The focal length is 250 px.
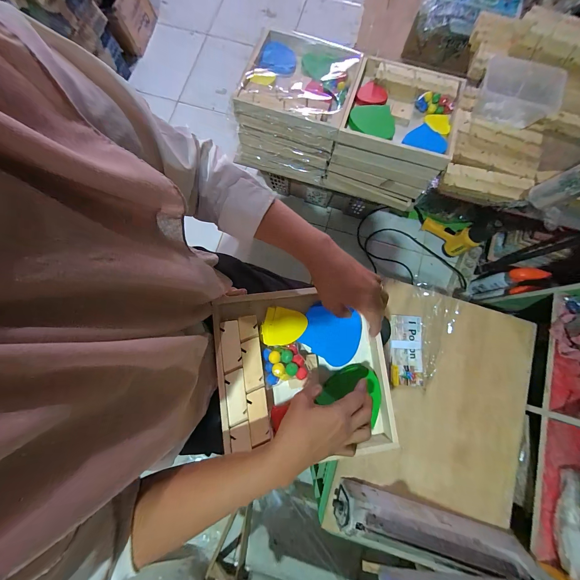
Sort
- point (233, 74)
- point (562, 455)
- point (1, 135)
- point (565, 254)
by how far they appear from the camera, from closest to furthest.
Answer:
point (1, 135), point (562, 455), point (565, 254), point (233, 74)

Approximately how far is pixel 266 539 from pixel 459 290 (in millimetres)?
1095

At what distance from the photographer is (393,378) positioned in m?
0.609

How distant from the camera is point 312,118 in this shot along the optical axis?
1.971ft

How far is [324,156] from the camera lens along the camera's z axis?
0.697m

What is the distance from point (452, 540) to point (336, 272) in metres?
0.609

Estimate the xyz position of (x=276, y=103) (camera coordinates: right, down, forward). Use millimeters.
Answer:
(-33, -458, 612)

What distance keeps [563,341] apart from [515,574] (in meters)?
0.478

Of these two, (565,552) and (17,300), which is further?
(565,552)

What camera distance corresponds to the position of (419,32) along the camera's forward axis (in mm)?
1089

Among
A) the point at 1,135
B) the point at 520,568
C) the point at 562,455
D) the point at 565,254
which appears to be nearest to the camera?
the point at 1,135

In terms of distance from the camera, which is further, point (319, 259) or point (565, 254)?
point (565, 254)

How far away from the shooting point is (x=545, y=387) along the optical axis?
579mm

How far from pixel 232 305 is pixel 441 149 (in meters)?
0.613

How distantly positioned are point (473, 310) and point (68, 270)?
78.5cm

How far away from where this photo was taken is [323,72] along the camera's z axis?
2.159 feet

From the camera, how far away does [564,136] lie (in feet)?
2.148

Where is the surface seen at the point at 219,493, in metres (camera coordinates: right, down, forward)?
(-0.076, 0.220, 0.270)

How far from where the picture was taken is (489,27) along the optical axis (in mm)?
688

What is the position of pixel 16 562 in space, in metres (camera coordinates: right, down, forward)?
(-0.144, 0.143, 0.131)

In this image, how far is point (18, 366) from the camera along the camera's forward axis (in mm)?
130

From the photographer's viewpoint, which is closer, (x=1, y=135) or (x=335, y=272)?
(x=1, y=135)

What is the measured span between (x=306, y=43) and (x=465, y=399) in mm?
1007
